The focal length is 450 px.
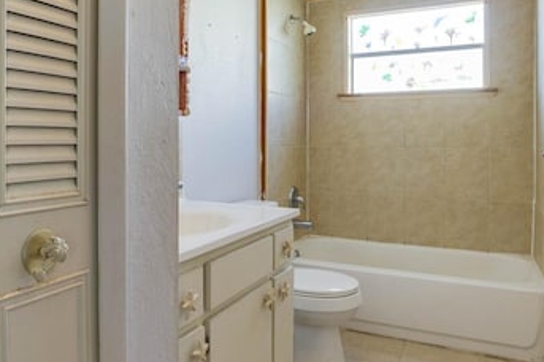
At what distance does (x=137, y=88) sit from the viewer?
861 millimetres

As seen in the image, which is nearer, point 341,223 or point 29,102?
point 29,102

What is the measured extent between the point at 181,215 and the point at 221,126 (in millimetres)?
870

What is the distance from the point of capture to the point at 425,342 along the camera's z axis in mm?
2785

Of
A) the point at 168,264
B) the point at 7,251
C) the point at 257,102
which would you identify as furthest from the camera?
the point at 257,102

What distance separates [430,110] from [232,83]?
61.9 inches

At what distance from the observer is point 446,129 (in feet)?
10.9

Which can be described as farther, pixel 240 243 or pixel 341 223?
pixel 341 223

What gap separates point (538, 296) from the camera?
254cm

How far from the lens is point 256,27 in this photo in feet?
9.22

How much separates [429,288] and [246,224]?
1.63 metres

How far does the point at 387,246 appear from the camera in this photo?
3.49m

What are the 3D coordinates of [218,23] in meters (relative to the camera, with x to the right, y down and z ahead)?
(-0.30, -0.86, 2.36)

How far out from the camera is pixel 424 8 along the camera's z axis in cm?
331

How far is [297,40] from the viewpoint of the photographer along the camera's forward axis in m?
3.40

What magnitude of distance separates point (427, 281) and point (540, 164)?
1.06 meters

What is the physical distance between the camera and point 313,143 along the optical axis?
3647 mm

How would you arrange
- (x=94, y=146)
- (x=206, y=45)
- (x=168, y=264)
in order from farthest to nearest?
(x=206, y=45)
(x=168, y=264)
(x=94, y=146)

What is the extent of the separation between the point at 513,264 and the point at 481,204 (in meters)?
0.42

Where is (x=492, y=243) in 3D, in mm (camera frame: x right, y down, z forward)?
(1463, 406, 3311)

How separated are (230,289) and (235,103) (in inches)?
56.0

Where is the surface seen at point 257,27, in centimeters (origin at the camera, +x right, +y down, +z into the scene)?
(-10, -98, 282)

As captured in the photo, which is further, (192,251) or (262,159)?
(262,159)
